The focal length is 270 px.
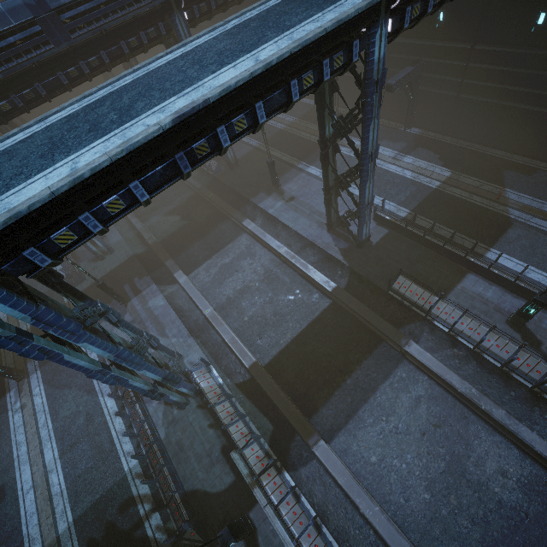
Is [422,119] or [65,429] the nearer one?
[65,429]

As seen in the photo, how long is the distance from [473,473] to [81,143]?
1777 centimetres

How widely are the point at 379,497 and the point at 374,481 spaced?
556mm

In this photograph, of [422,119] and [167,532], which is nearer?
[167,532]

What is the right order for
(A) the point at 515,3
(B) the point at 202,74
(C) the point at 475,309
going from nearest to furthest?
(B) the point at 202,74
(C) the point at 475,309
(A) the point at 515,3

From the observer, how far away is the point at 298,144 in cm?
2598

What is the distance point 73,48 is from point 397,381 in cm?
2492

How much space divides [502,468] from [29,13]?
97.6 feet

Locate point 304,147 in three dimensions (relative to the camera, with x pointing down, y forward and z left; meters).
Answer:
(-11.76, 25.52, -2.91)

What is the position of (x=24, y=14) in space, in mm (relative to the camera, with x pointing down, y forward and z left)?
(-12511, 13234, 12056)

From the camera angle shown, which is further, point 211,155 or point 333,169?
point 333,169

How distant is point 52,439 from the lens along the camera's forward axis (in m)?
15.0

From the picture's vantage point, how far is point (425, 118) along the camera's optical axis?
888 inches

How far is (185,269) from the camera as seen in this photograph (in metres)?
21.6

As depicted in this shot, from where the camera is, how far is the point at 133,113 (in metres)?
6.60

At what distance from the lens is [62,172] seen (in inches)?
222

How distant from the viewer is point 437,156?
2091cm

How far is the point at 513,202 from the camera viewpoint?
56.0ft

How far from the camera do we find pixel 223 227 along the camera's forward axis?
76.6 feet

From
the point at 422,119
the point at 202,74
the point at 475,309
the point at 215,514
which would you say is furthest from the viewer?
the point at 422,119

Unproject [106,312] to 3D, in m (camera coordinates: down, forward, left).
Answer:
(1.59, 11.16, 6.82)

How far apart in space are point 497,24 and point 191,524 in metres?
29.9

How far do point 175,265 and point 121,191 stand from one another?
49.0 feet
